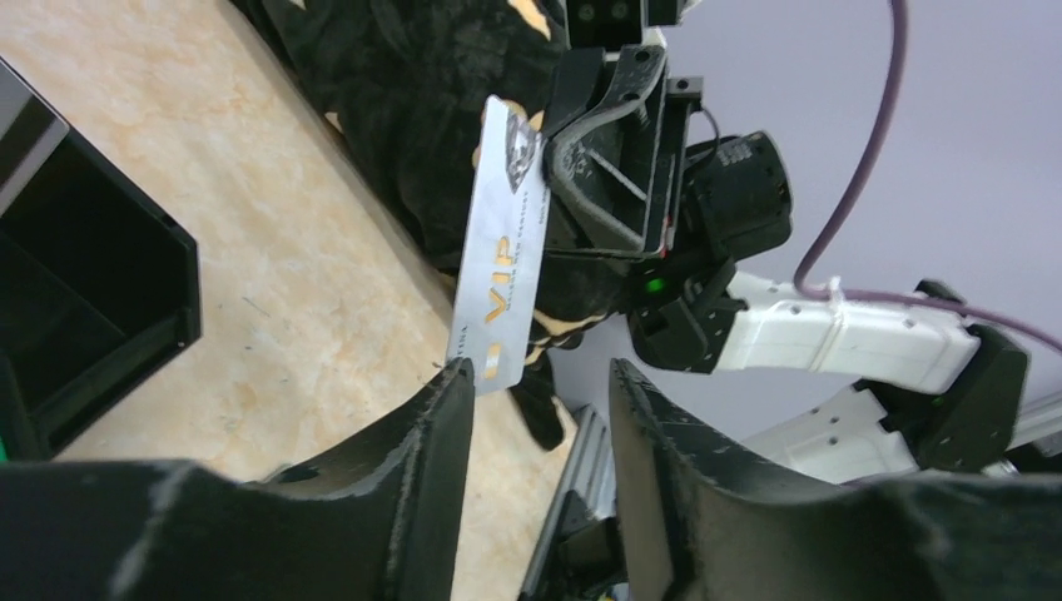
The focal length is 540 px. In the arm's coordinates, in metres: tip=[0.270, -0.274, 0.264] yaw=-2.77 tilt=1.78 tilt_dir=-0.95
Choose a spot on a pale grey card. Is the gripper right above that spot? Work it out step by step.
Pale grey card: pixel (501, 263)
Where the gripper would land: below the picture
Error right in the picture ≈ -0.022 m
Error up in the picture ≈ 0.026 m
Picture right, in the arm's axes = (cos(yaw), sin(yaw)) = (cos(-2.77), sin(-2.77)) = (-0.932, -0.363)
Picture up, in the arm's axes = (-sin(yaw), cos(yaw)) = (0.363, -0.932)
Move = error right · picture right + error up · picture up = -0.022 · (-0.932, -0.363) + 0.026 · (0.363, -0.932) = (0.030, -0.016) m
Goal = tip + move = (0.270, -0.274) + (0.030, -0.016) = (0.300, -0.290) m
Distance to move = √(0.030² + (-0.016)²) = 0.034 m
Lined up (within 0.02 m)? 0.034 ≥ 0.02, so no
